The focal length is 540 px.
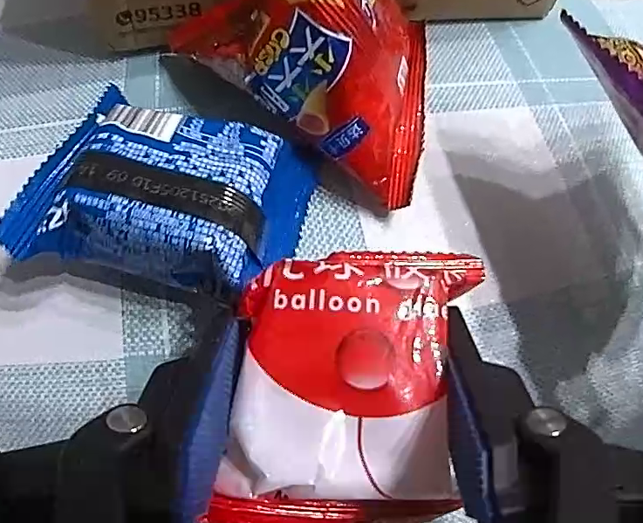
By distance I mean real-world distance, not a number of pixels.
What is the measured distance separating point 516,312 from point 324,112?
8.5 cm

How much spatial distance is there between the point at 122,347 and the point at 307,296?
6.4 cm

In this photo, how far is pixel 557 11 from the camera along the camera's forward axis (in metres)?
0.221

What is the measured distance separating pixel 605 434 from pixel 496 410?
0.281 ft

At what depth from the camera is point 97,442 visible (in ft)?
0.241

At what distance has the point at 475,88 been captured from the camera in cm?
19.5

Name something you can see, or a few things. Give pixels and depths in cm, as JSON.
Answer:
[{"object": "red-and-white balloon packet", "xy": [352, 384], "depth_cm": 10.3}]

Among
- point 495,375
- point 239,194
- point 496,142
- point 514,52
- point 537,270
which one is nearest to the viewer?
point 495,375

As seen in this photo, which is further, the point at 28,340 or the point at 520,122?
the point at 520,122

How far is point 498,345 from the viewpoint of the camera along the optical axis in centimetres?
15.3

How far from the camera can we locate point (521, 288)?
16.2 centimetres

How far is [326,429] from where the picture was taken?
3.97 inches

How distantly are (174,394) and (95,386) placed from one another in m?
0.063

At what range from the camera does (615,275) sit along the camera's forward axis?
166mm

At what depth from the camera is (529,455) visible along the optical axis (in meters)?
0.075

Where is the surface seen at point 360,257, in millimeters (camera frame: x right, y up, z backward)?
(9, 1, -119)

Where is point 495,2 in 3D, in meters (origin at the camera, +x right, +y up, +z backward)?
(0.074, 0.108, -0.200)

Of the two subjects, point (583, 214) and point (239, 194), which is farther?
point (583, 214)
